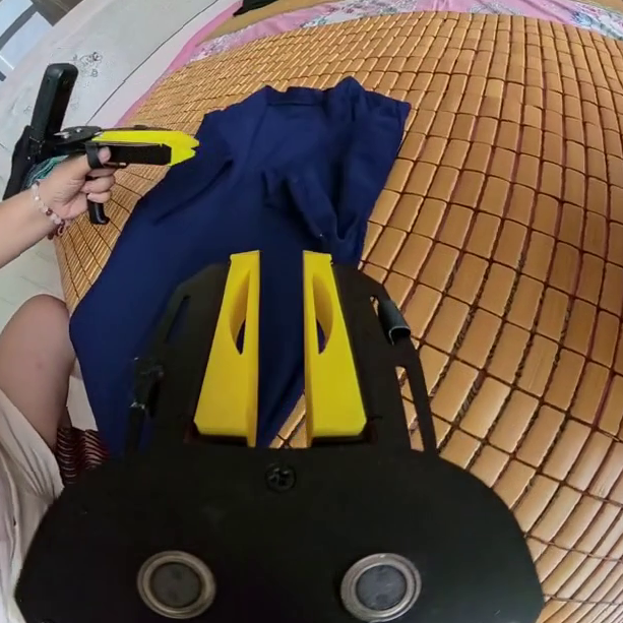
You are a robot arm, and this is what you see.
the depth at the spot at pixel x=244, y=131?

Depth: 31.2 cm.

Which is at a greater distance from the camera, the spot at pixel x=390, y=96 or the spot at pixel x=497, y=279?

the spot at pixel x=390, y=96

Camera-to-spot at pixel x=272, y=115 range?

It's 30.8 cm away.

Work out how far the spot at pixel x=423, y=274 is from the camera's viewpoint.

It's 18.5 cm away.

